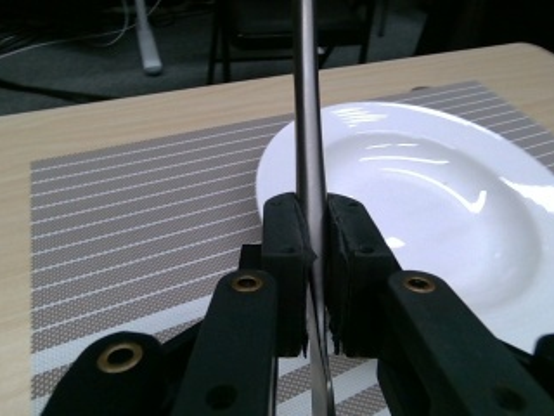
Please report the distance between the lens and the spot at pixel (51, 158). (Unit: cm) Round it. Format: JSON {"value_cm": 28}
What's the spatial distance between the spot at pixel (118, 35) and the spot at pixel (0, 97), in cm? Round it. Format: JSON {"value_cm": 62}
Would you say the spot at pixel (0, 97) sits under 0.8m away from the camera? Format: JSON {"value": false}
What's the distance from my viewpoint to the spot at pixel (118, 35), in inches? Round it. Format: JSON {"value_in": 68}
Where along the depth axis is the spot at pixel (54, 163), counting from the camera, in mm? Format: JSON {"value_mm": 274}
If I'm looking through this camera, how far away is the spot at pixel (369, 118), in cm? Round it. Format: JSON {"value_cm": 29}
